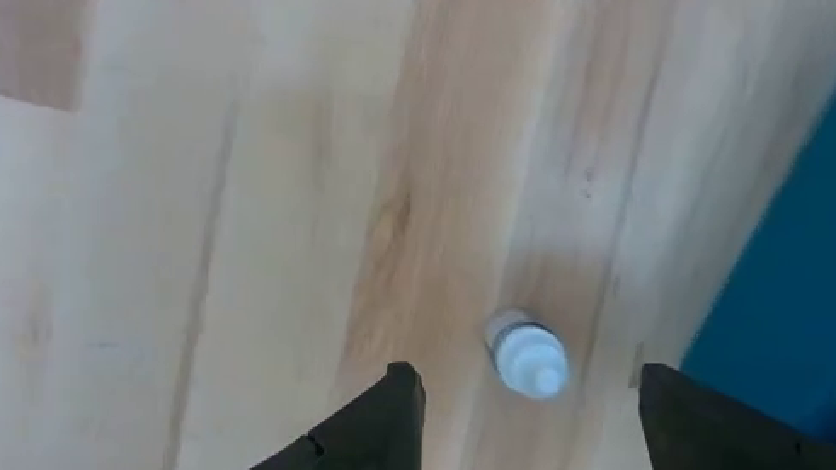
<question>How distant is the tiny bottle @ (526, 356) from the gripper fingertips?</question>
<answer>about 1 in</answer>
